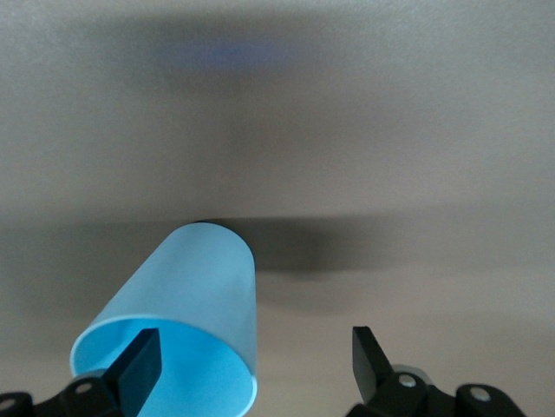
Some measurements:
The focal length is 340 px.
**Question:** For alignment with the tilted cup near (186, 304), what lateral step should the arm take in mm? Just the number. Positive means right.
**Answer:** -25

